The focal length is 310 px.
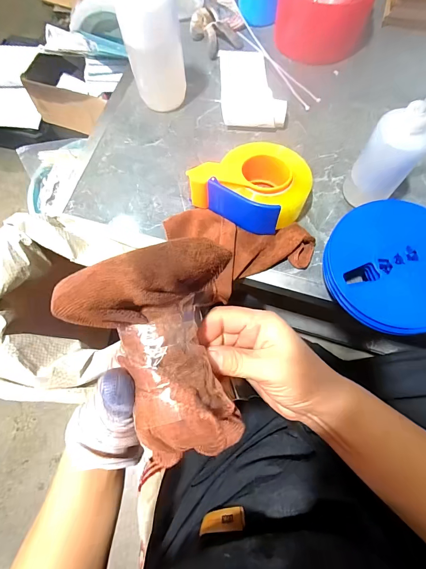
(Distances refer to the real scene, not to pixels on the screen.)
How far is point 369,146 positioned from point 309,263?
0.175 m

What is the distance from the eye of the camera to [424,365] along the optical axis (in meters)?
0.484

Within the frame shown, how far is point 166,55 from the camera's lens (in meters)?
0.517

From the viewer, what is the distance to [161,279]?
6.93 inches

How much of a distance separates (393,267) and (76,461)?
16.12 inches

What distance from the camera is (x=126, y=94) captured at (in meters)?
0.619

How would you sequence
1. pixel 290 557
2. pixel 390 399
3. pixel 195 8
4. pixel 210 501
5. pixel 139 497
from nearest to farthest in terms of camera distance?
pixel 290 557
pixel 210 501
pixel 390 399
pixel 139 497
pixel 195 8

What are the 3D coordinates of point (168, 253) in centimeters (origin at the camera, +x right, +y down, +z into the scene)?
(-2.5, -1.8, 18.0)

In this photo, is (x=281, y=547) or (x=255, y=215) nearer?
(x=281, y=547)

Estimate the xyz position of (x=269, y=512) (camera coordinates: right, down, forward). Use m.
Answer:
(0.062, 0.248, 0.342)

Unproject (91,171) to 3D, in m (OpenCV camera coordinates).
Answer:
(-0.214, -0.198, 0.553)

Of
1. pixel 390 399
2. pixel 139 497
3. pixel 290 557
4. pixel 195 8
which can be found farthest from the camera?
pixel 195 8

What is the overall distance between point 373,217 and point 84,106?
90.0 cm

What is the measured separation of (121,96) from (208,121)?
19.0cm

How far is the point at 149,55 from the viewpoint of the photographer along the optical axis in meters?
0.515

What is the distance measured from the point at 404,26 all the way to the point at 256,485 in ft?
2.881

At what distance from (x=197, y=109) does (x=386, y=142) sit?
34.7 centimetres

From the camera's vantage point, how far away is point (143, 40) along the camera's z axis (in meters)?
0.497

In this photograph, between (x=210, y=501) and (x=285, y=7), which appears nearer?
(x=210, y=501)

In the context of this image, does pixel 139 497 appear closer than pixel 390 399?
No

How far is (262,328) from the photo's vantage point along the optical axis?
0.247 meters

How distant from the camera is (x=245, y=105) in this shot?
538 millimetres

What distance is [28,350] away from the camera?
15.71 inches
